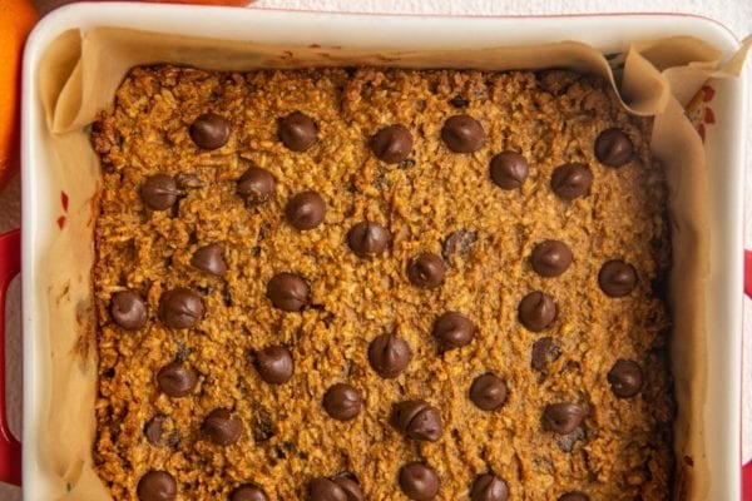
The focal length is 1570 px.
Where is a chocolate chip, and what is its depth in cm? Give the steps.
Position in the image: (417, 420)
Opposite edges: (392, 410), (440, 431)
Size in the image = √((440 − 392)² + (431 − 410)²) = 52 px
Physical size ≈ 1.6 cm
Distance from the camera = focal length × physical size ÷ size in the image = 1570 × 1.6 ÷ 52 = 48.3 cm
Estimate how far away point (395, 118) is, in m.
0.49
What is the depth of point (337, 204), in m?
0.49
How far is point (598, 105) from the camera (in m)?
0.49
